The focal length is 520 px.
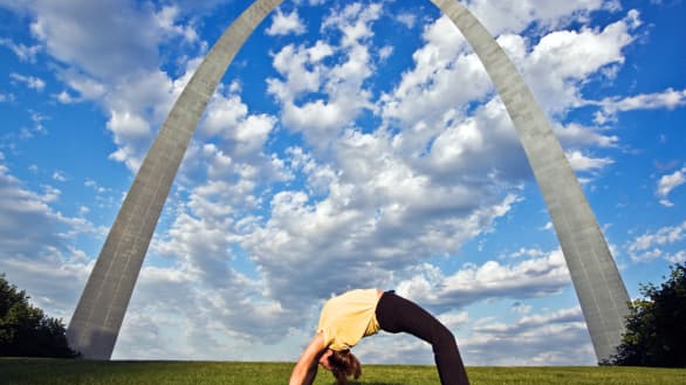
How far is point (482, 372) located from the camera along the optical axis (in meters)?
12.2

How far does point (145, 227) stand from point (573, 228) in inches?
884

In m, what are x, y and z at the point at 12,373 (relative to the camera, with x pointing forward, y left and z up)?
(9.85, 6.20, -3.40)

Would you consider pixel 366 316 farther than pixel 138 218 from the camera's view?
No

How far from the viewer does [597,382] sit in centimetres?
1003

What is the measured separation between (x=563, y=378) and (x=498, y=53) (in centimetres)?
2263

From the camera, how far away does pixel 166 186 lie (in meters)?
29.5

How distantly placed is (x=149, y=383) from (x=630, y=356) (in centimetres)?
2045

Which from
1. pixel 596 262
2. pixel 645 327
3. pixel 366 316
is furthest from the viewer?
pixel 596 262

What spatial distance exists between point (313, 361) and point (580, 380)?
7674mm

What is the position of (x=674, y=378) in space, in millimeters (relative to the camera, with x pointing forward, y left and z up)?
(10907, -7011, -3931)

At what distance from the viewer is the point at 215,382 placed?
8.58 meters

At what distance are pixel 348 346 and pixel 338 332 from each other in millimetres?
187

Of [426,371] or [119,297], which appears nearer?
[426,371]

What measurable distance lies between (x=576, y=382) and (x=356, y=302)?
7234mm

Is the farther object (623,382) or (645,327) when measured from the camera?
(645,327)

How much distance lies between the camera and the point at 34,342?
76.6 ft

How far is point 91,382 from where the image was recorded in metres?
8.45

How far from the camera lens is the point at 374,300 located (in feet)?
15.5

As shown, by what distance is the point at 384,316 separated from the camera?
4.69 m

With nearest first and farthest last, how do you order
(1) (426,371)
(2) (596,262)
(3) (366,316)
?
(3) (366,316) < (1) (426,371) < (2) (596,262)

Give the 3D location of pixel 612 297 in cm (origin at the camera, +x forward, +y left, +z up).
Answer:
(2399, -1254, -489)

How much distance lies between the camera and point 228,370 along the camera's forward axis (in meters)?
11.5
